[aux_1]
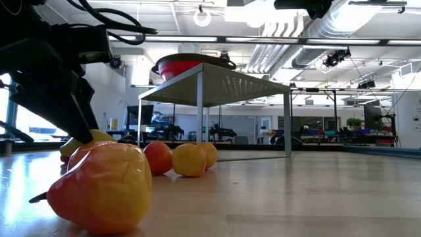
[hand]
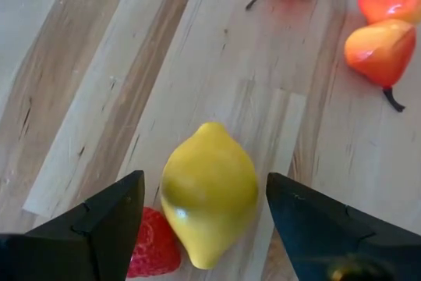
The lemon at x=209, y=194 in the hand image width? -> 4.4 cm
